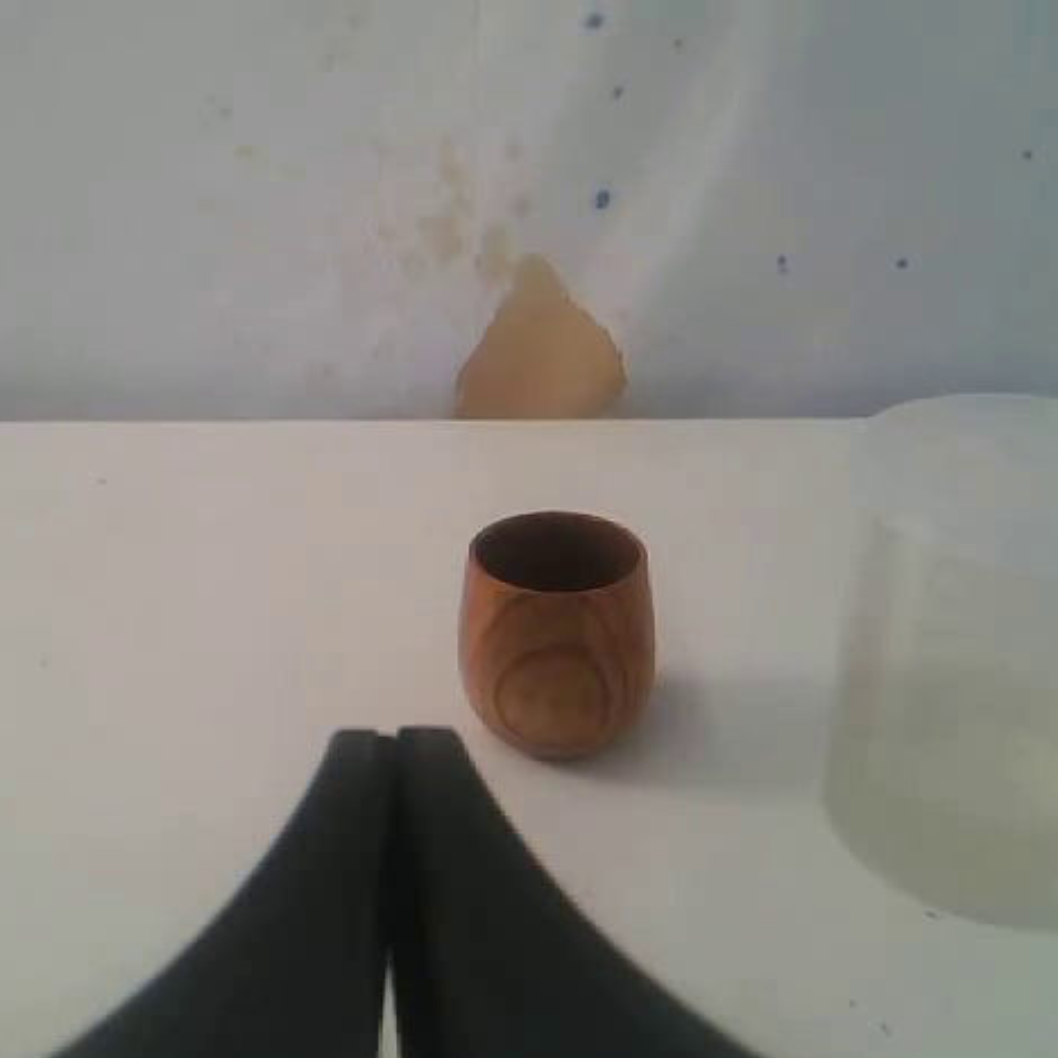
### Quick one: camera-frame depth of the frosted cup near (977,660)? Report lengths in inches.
Roughly 12.6 inches from the viewpoint.

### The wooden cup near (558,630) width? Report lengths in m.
Probably around 0.074 meters.

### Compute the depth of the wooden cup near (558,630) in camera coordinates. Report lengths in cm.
39.7 centimeters.

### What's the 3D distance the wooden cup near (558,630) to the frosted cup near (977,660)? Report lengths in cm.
Just about 13.1 centimeters.

